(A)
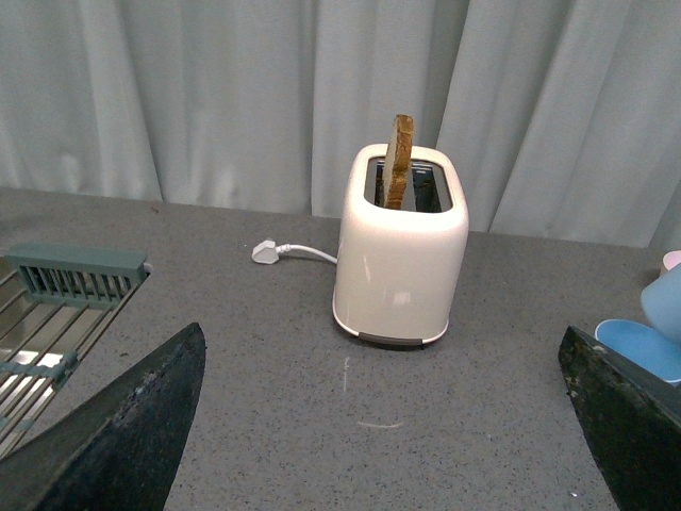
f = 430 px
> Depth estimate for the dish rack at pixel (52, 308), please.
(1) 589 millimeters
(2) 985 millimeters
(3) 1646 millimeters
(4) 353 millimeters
1
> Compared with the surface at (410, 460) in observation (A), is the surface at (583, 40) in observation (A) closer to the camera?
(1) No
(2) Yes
1
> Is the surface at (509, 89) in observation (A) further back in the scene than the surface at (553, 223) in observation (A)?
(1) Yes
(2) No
2
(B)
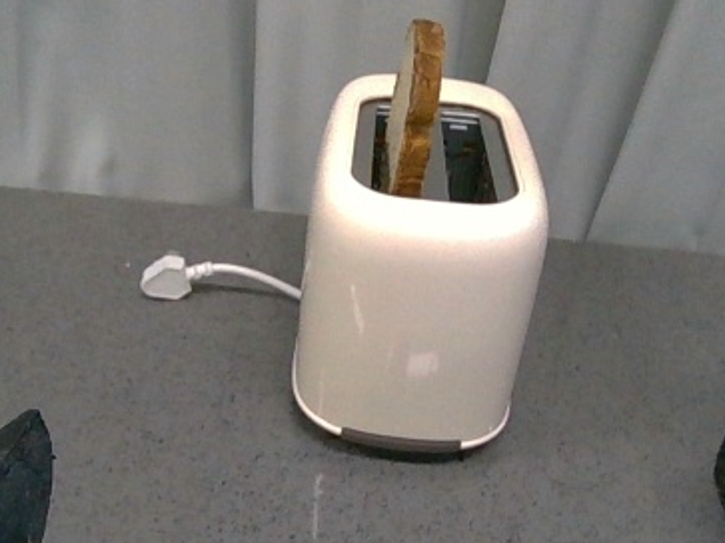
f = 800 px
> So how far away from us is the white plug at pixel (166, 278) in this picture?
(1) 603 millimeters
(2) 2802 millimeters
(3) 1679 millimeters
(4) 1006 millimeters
1
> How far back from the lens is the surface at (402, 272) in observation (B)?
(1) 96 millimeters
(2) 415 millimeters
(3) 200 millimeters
2
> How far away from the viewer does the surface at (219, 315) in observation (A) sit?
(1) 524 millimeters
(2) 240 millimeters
1
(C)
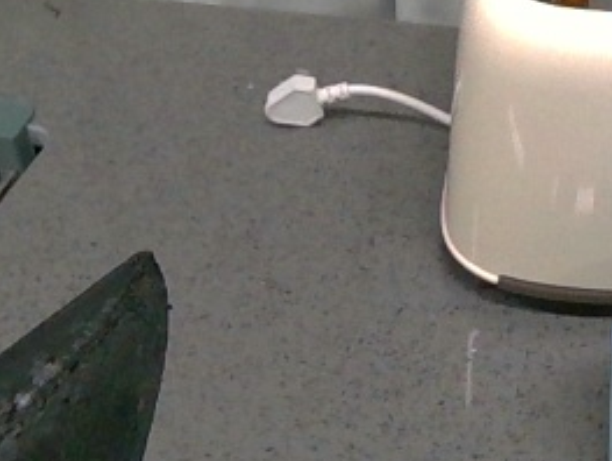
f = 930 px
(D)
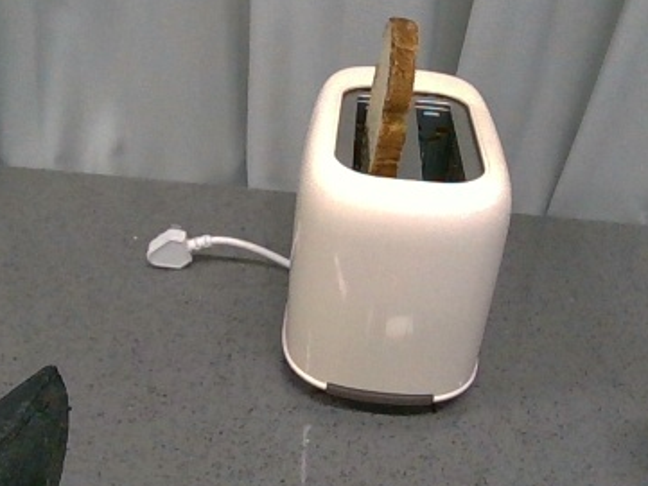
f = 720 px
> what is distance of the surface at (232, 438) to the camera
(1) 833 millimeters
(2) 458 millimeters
2
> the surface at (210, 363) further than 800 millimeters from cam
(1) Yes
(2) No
2
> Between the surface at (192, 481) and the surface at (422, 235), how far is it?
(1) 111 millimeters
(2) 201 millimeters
2
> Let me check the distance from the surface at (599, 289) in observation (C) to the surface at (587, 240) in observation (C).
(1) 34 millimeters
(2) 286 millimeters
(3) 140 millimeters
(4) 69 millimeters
1
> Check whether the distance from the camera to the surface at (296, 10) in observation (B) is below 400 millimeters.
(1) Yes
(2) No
2
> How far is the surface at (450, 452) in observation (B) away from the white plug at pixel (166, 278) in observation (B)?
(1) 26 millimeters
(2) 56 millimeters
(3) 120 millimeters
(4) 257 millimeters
4
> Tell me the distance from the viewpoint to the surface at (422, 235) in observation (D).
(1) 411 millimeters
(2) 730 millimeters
1
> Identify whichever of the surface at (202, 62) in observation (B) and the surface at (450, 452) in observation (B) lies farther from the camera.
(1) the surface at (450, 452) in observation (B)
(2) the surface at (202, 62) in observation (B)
2
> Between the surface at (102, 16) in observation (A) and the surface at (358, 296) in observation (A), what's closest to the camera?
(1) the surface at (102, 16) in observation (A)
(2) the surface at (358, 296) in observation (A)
2
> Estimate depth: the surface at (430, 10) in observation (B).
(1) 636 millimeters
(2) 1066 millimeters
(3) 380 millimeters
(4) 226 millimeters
1
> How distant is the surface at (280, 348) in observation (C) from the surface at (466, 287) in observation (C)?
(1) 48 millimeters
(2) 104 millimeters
2
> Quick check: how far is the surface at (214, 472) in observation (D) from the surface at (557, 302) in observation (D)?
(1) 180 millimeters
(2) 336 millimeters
2
